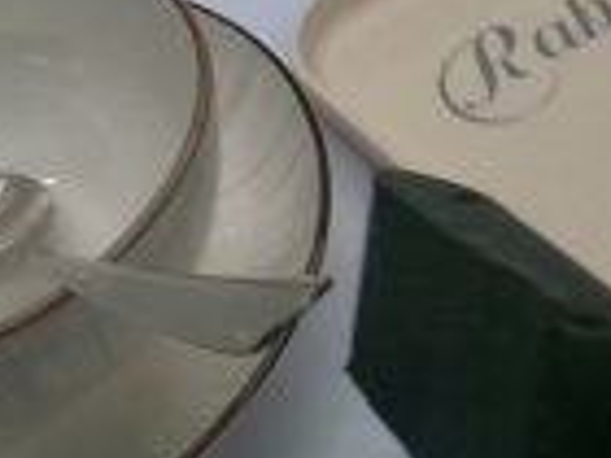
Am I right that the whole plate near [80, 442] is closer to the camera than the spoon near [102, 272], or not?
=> No.
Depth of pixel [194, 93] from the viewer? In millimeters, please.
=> 191 mm.
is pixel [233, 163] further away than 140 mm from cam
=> Yes.
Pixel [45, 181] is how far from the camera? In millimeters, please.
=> 219 mm.
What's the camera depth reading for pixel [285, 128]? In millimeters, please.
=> 233 mm.
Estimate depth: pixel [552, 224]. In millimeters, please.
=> 241 mm.
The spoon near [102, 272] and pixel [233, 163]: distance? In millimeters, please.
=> 98 mm.
